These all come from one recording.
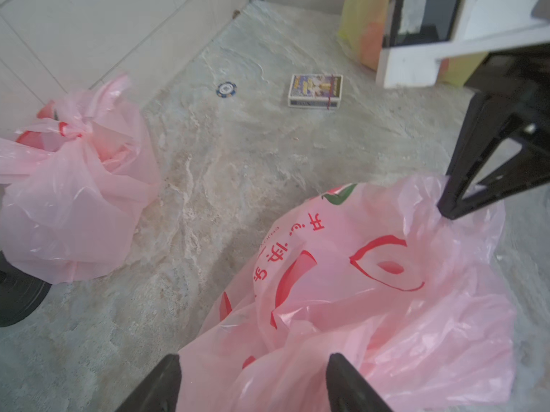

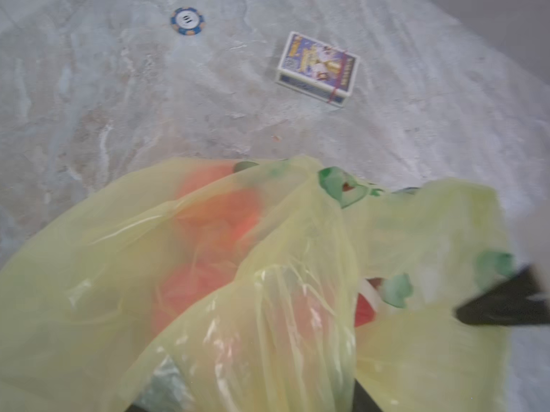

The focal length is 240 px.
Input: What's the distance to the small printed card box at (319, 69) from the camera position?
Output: approximately 28.6 centimeters
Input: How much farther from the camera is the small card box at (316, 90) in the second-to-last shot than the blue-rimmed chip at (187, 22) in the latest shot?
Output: 13.1 centimeters
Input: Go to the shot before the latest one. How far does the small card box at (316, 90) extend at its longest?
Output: approximately 8.9 centimeters
